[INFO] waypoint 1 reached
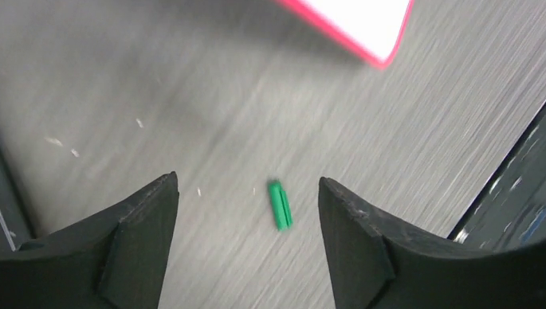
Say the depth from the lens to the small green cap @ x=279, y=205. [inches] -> ~11.6 inches
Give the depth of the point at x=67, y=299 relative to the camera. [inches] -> ~2.4 inches
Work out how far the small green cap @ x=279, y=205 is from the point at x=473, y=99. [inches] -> ~7.6 inches
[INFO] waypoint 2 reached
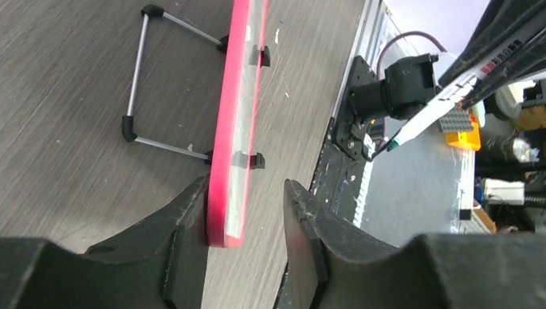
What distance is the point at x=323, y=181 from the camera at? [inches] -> ~20.8 inches
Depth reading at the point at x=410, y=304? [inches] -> ~1.5 inches
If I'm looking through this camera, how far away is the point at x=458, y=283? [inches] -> ~1.3 inches
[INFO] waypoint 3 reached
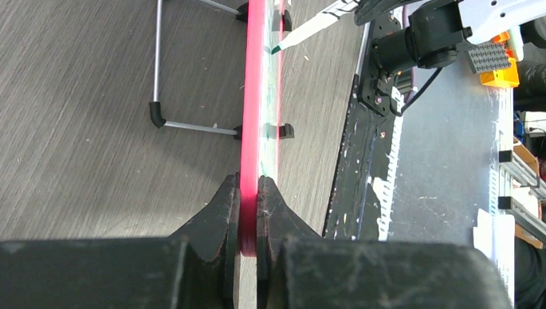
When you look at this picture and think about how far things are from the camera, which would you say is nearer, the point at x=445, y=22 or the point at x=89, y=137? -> The point at x=89, y=137
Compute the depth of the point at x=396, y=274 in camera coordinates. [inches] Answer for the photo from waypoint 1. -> ~2.9 inches
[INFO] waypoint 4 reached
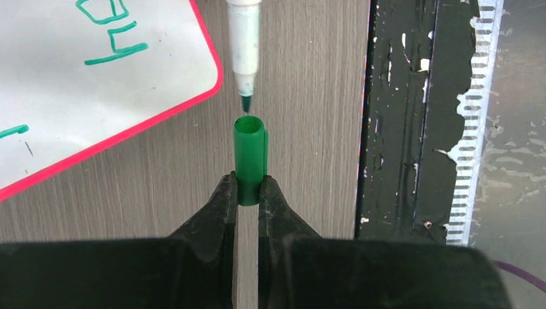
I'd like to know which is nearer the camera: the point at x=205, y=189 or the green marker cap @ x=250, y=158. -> The green marker cap @ x=250, y=158
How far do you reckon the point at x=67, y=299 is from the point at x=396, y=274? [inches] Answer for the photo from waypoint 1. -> ~2.5 inches
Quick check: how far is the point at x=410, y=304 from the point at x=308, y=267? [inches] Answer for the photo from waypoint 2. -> ~1.6 inches
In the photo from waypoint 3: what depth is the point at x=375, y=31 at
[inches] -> ~22.8 inches
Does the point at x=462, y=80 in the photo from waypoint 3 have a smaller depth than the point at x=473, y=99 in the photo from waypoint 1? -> No
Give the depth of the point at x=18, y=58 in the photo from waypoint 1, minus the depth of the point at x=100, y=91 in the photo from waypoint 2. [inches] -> -2.9 inches
